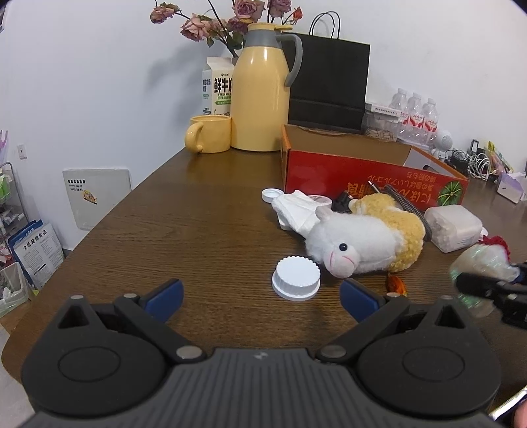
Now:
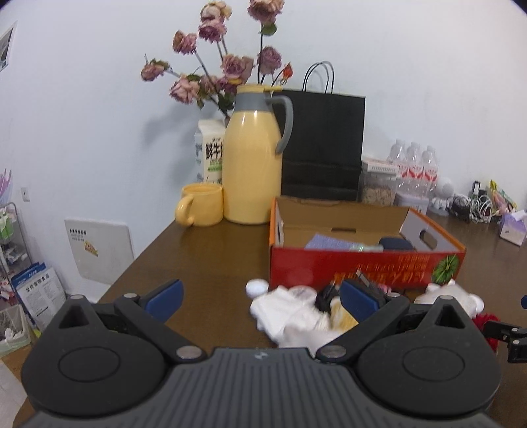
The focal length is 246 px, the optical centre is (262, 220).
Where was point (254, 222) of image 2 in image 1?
[261, 150]
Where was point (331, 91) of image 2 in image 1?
[337, 38]
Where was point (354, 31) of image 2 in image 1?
out of view
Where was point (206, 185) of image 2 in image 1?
[214, 116]
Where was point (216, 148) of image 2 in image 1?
[224, 83]
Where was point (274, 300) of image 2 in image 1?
[294, 199]
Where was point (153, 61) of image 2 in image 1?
[163, 4]
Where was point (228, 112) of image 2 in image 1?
[236, 51]
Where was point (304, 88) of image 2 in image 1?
[310, 34]
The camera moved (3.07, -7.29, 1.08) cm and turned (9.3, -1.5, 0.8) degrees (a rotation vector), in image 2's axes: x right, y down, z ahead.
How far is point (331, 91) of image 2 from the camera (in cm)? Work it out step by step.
Match in image 1: (337, 38)
Lens distortion: too large to triangulate
Estimated depth: about 66.0 cm
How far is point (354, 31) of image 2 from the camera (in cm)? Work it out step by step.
Match in image 1: out of view, so can't triangulate
Estimated depth: about 57.1 cm
